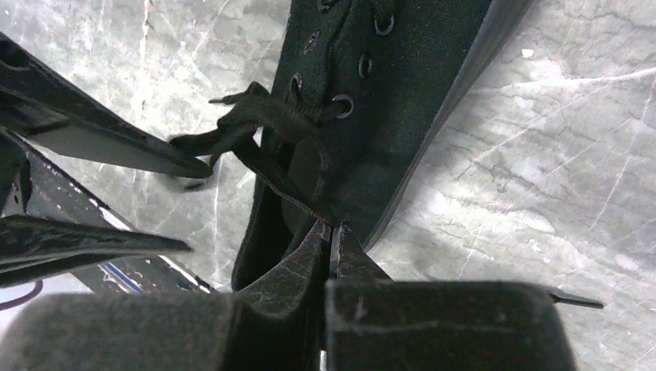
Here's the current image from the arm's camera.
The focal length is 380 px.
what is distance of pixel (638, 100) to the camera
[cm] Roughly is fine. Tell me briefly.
Estimated at 13 cm.

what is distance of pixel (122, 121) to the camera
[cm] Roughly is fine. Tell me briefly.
Estimated at 15 cm.

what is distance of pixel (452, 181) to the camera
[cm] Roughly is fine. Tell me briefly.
Estimated at 18 cm.

